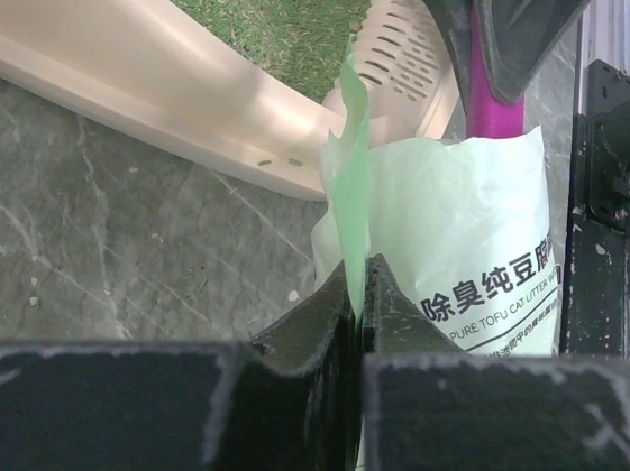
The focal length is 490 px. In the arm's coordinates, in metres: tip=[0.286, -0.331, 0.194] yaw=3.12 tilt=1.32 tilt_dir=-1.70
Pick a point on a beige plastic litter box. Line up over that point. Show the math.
Beige plastic litter box: at (29, 5)
Where the gripper would land: (265, 338)
Offset right in the picture: about -0.135 m
Offset up in the picture: about 0.119 m
Picture right, in the arm's axes = (cos(yaw), sin(yaw)) = (cos(3.12), sin(3.12)) = (-1.000, 0.022)
Picture up, in the arm's axes = (-sin(yaw), cos(yaw)) = (-0.022, -1.000)
Move = offset right * picture right + offset up * picture up = -0.135 * (-1.000, 0.022) + 0.119 * (-0.022, -1.000) = (0.132, -0.122) m
Goal = tip + move = (0.286, -0.331) + (0.132, -0.122) = (0.418, -0.453) m
Distance to move = sqrt(0.132^2 + (-0.122)^2) = 0.180 m
Lined up to begin with (within 0.02 m)? 0.180 >= 0.02, so no
